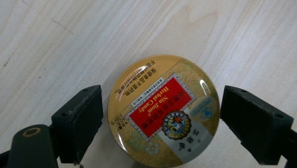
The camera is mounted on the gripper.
Operator: Depth-wise, which is further back, the round candy tin at pixel (163, 112) or point (19, 10)?
Robot: point (19, 10)
Operator: Checking: how far is point (11, 65) from my camera right now? [cm] Leave out the unit.
Robot: 11.2
Operator: What's the depth of point (108, 89) in this frame? [cm] Leave out the unit.
Robot: 11.5
Operator: I'm trying to figure out if point (201, 142) or point (55, 55) is closer to the camera. Which?
Robot: point (201, 142)
Operator: Is point (124, 156) at less than 5cm from the camera? Write 1 for yes and 0 for no.
Robot: 0
Operator: How far are the round candy tin at pixel (163, 112) and point (139, 68) from each other? [cm] Leave out the unit.
Robot: 3.1
Operator: How far is point (139, 68) from me, looking through this camera? [cm] Leave out the unit.
Robot: 9.3
Operator: what's the real distance point (55, 55) to point (19, 10)
[cm] Leave out the unit.
Robot: 4.3
